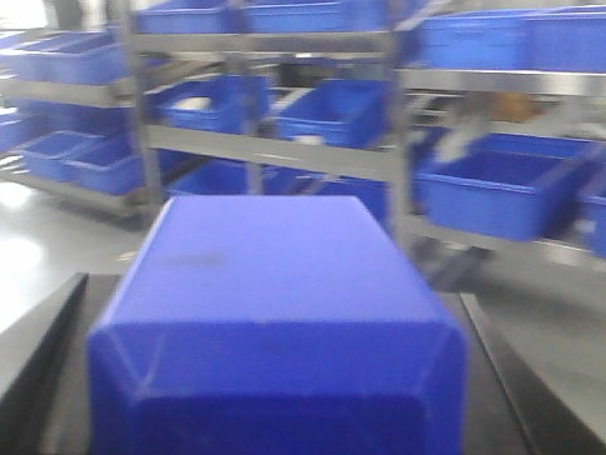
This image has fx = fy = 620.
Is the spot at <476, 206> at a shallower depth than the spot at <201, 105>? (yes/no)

Yes

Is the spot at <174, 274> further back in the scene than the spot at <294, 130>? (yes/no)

No

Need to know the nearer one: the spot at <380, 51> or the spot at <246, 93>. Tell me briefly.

The spot at <380, 51>, it seems.

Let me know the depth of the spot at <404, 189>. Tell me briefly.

Approximately 203 cm.

